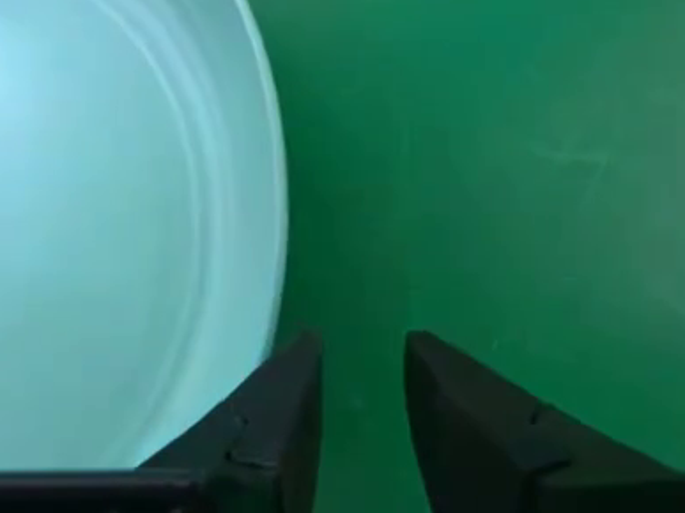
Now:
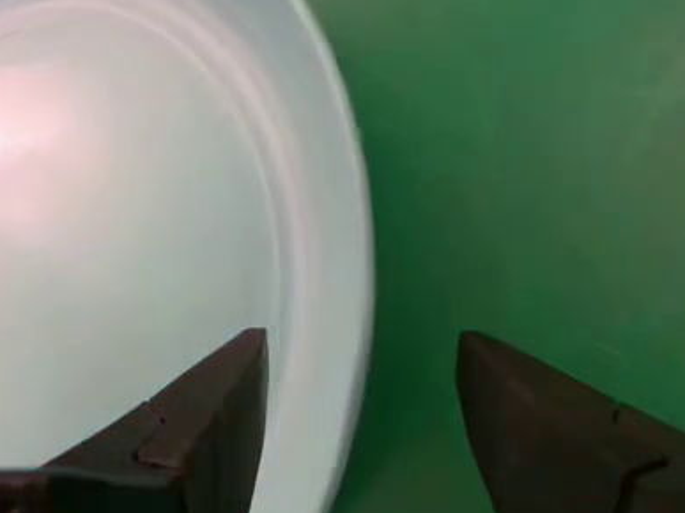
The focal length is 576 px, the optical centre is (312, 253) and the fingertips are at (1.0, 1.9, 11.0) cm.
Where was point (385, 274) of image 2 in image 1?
[294, 271]
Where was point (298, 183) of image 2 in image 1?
[223, 177]
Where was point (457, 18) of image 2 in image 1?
[394, 45]
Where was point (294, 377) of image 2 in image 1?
[198, 362]
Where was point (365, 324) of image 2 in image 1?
[272, 320]
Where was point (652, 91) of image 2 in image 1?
[548, 144]
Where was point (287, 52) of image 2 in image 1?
[231, 51]
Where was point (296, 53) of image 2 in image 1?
[239, 55]
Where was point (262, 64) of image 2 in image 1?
[206, 58]
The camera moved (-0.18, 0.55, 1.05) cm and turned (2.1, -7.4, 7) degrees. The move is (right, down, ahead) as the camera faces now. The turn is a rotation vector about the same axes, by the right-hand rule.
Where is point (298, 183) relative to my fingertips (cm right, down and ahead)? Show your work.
Match in image 1: (223, 177)
Lens distortion: small
Corrected for the turn = (223, 177) rotated by (-2.1, 7.4, -7) degrees = (291, 206)
Shift in y = 206 - 183 = 23 px
Pixels from centre = 206 - 253 = -47 px
Depth = (focal length · move down - pixels from centre · move ahead) / shift = (576 · 0.55 - (-47) · 1.05) / 23 = (316.8 - (-49.35)) / 23 = 366.15 / 23 = 15.9 cm
Right of the camera = (x - centre x) · depth / focal length = (298 - 312) · 15.9 / 576 = -0.4 cm
Down from the camera = (y - centre y) · depth / focal length = (183 - 253) · 15.9 / 576 = -1.9 cm
Offset = (right, down, depth) - fingertips = (-0.4, -1.9, 15.9) - (1.0, 1.9, 11.0) = (-1.4, -3.8, 4.9) cm
Would closing now pinch that exact spot? no
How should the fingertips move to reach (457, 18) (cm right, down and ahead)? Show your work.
Match in image 1: (394, 45)
Lens distortion: small
Corrected for the turn = (394, 45) rotated by (-2.1, 7.4, -7) degrees = (445, 51)
Shift in y = 51 - 18 = 33 px
Pixels from centre = 51 - 253 = -202 px
Depth = (focal length · move down - pixels from centre · move ahead) / shift = (576 · 0.55 - (-202) · 1.05) / 33 = (316.8 - (-212.1)) / 33 = 528.9 / 33 = 16.0 cm
Right of the camera = (x - centre x) · depth / focal length = (457 - 312) · 16.0 / 576 = 4.0 cm
Down from the camera = (y - centre y) · depth / focal length = (18 - 253) · 16.0 / 576 = -6.5 cm
Offset = (right, down, depth) - fingertips = (4.0, -6.5, 16.0) - (1.0, 1.9, 11.0) = (3.0, -8.4, 5.0) cm
Would closing now pinch that exact spot? no
